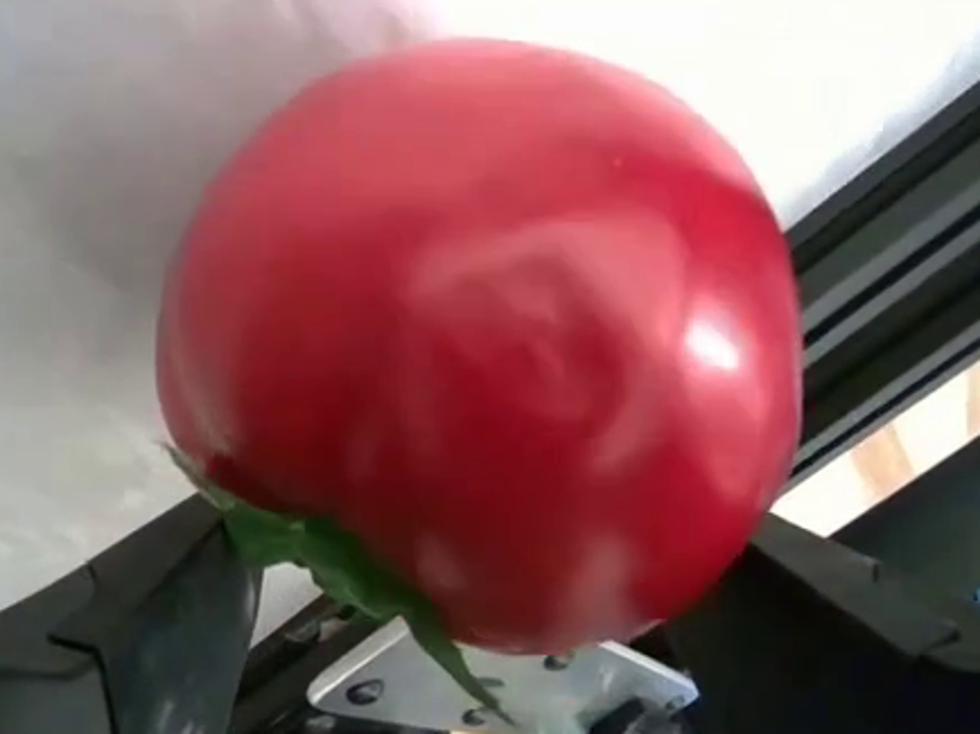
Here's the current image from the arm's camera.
A gripper closing on the red tomato needs an opening of about 63 mm.
The z-distance from the camera to the red tomato is 62 mm.
